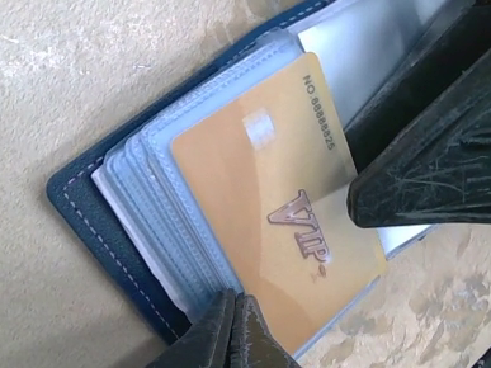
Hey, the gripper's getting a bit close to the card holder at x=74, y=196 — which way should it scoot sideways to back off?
right
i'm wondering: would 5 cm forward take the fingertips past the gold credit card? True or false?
true
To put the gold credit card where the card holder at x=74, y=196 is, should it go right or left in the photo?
left
